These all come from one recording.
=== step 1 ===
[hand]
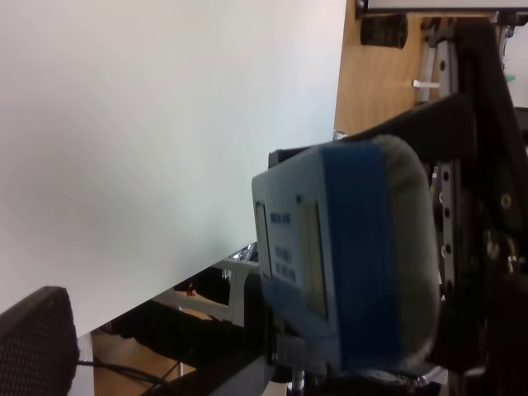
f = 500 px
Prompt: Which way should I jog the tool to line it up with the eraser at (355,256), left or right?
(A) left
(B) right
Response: B

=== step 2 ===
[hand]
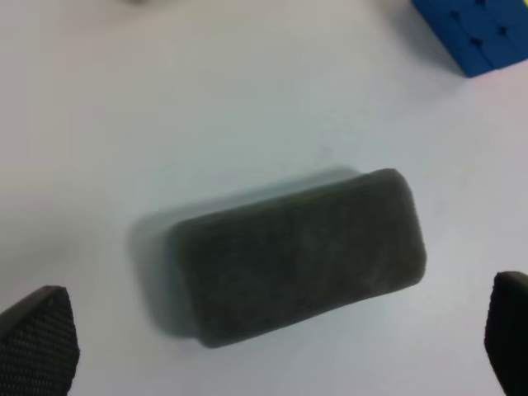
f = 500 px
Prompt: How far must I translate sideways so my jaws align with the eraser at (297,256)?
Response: Right by 1.0 cm.

